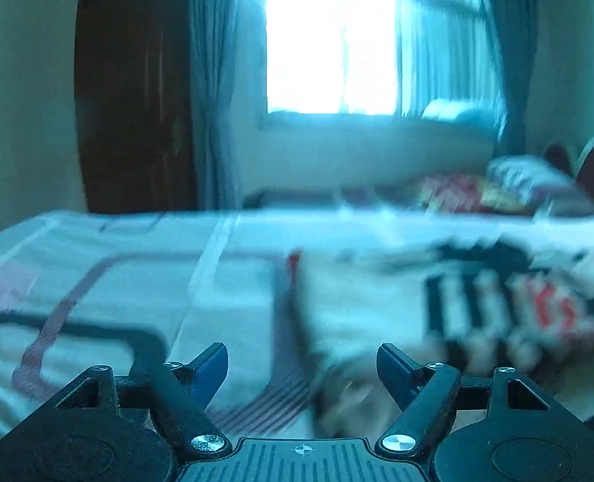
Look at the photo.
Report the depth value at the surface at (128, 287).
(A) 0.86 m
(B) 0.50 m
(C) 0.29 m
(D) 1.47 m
(C)
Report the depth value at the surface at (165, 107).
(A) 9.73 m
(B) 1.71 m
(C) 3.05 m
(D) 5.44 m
(B)
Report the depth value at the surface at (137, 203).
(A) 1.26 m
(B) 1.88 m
(B)
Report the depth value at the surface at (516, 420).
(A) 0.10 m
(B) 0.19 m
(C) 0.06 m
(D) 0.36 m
(C)
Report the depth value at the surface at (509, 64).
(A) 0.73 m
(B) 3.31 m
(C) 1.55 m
(C)
